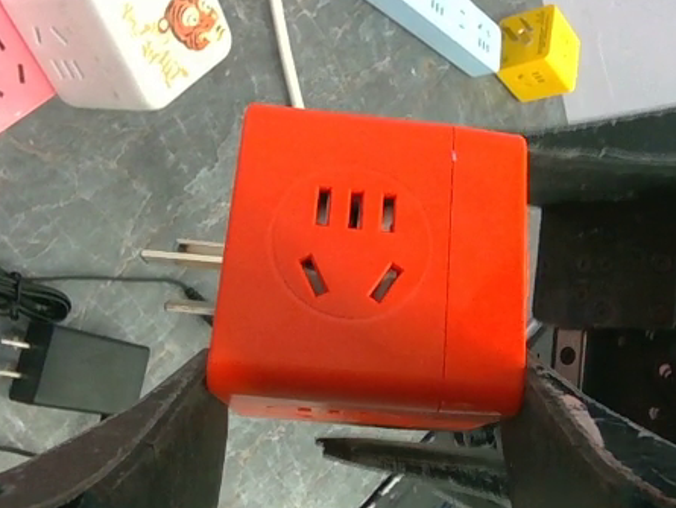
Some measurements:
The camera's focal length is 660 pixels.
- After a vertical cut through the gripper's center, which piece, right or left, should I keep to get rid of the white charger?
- Right.
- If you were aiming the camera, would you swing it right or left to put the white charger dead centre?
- Left.
